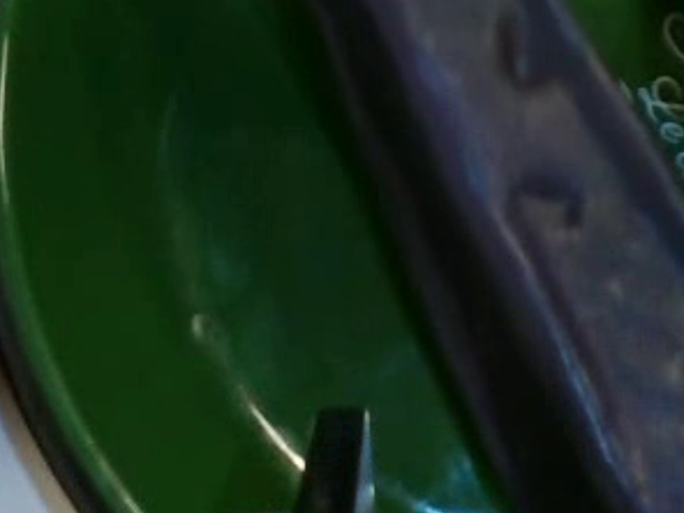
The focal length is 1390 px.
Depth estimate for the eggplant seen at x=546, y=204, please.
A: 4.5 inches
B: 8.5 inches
B
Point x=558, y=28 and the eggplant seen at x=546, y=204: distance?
1.2 inches
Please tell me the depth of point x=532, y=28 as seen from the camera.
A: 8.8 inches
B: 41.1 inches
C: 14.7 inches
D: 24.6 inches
A
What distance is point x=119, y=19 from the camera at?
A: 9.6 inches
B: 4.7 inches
A
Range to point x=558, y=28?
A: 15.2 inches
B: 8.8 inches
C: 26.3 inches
B
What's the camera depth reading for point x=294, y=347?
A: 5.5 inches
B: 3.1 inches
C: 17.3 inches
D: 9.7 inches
D
